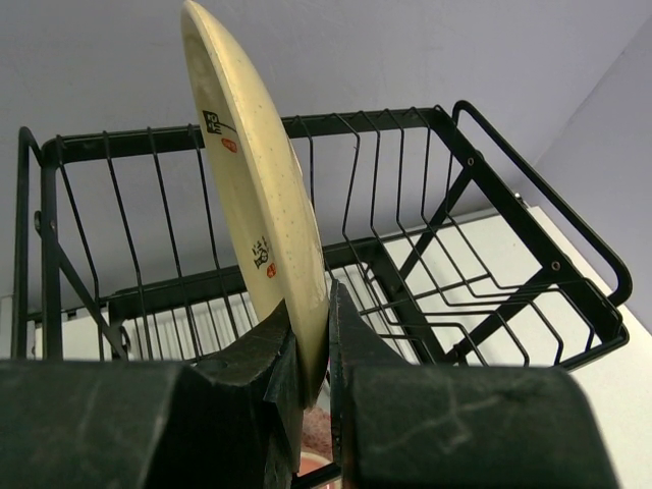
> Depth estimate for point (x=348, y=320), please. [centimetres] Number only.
10.4
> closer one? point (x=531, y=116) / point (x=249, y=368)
point (x=249, y=368)
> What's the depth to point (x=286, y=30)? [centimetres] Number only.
29.5
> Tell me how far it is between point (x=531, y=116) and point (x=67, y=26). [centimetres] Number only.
50.3
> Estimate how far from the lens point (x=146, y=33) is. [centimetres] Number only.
26.0
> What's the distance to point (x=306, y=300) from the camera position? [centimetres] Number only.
10.2
